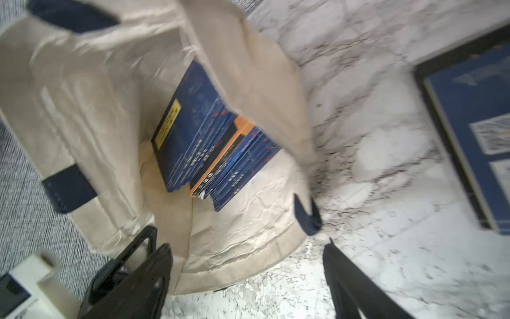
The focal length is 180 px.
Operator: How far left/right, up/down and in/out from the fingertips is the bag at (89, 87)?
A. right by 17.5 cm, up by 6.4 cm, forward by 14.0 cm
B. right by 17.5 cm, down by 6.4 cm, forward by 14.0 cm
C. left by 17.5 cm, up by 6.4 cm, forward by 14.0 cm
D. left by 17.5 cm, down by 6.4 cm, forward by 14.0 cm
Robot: C. left by 17.5 cm, up by 6.4 cm, forward by 14.0 cm
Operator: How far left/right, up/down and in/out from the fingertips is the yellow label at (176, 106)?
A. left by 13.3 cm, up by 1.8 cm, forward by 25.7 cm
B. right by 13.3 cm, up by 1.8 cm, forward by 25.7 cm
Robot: A. left by 13.3 cm, up by 1.8 cm, forward by 25.7 cm
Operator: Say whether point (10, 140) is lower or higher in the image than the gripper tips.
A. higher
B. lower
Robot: A. higher
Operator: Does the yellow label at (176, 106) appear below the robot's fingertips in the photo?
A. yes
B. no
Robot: B. no
